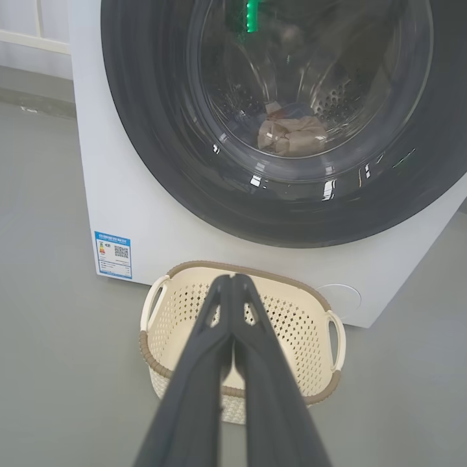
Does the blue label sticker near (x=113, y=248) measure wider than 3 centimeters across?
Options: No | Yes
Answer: Yes
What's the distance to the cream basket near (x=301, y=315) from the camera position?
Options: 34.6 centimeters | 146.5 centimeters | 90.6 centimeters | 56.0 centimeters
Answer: 56.0 centimeters
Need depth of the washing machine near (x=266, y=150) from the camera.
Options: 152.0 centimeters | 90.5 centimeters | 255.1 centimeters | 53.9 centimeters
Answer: 53.9 centimeters
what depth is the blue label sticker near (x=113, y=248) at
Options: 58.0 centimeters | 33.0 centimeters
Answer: 58.0 centimeters
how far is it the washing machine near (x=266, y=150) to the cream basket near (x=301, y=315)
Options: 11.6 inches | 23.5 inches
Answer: 11.6 inches
